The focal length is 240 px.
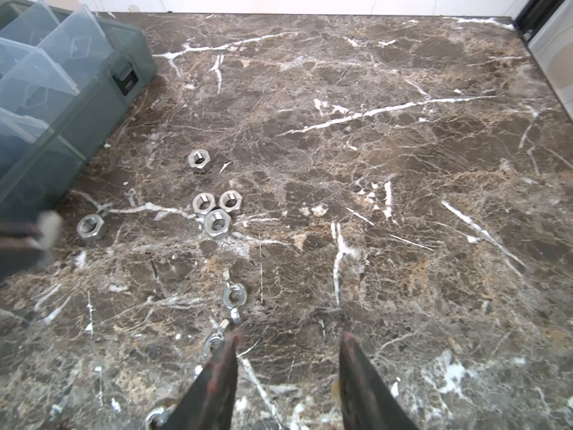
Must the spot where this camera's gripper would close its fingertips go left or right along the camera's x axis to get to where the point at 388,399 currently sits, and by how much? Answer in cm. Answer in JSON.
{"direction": "right", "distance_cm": 2.6}

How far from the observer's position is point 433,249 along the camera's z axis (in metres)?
0.223

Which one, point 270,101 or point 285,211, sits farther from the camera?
point 270,101

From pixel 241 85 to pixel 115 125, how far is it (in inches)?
6.08

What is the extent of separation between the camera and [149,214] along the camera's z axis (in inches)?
9.31

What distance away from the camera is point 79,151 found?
244mm

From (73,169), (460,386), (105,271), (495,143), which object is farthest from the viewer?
(495,143)

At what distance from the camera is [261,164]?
0.260 m

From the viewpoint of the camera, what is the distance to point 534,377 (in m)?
0.183

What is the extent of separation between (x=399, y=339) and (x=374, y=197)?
0.120 m

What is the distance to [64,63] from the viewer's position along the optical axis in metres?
0.263

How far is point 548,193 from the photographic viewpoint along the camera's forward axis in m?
0.246

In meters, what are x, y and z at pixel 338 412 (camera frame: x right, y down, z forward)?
(0.038, 0.133, 0.175)

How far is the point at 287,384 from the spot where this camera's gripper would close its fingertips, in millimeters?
110

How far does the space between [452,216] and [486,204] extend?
0.040 metres

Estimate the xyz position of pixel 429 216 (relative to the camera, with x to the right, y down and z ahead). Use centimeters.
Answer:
(14.0, 0.1, 23.6)

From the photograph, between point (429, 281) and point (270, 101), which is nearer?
point (429, 281)

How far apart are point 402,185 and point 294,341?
177mm

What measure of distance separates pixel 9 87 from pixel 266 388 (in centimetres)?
34.1

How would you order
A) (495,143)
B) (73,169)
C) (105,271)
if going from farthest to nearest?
(495,143) > (73,169) > (105,271)

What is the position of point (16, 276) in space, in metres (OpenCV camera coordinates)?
(-0.238, 0.051, 0.212)

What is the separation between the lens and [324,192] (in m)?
0.246

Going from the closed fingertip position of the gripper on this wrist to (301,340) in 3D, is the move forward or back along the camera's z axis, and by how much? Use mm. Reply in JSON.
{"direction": "forward", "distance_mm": 98}

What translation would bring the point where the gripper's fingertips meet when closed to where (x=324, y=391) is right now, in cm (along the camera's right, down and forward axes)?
(2.7, 7.2, 8.5)

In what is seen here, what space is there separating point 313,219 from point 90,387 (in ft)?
0.708

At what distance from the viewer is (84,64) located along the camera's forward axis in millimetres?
282

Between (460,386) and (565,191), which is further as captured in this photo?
(565,191)
